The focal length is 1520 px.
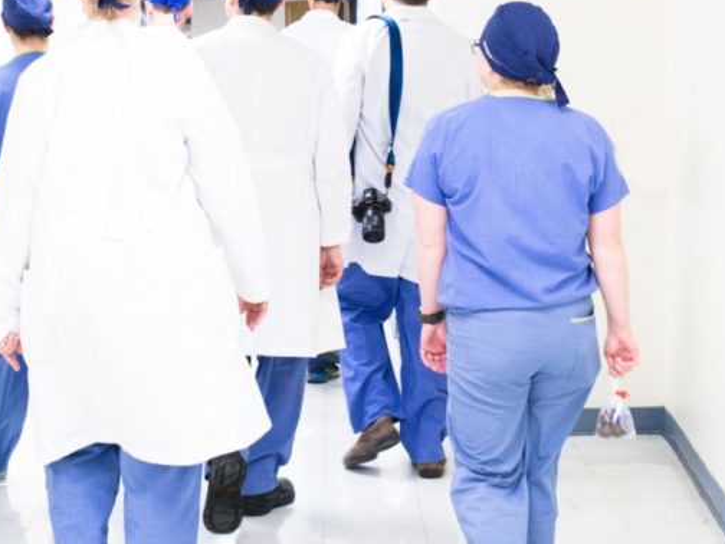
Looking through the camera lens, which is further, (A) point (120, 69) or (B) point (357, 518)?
(B) point (357, 518)

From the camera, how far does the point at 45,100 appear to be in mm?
2839

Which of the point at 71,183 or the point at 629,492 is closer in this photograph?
the point at 71,183

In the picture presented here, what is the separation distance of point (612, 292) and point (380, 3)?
768 centimetres

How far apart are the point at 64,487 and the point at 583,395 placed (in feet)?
3.43

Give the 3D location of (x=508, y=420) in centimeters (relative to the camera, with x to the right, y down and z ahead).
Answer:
(28, 29, 296)

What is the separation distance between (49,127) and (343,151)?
50.3 inches

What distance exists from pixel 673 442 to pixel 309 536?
4.64 ft

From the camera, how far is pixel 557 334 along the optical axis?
9.58 feet

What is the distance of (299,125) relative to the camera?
3.92 m

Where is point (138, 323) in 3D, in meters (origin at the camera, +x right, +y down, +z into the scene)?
(-0.41, 0.09, 2.80)

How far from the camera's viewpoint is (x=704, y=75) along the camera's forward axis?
14.0 ft

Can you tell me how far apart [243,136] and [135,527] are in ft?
4.30

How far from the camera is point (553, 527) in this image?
3.13 metres

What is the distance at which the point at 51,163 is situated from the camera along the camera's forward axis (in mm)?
2824

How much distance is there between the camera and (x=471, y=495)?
9.91ft

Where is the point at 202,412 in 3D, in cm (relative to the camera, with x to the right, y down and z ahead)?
(-30, 27, 286)

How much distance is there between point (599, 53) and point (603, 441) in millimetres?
1229

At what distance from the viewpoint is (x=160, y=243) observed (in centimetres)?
281

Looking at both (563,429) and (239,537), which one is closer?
(563,429)

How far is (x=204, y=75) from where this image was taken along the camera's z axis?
115 inches
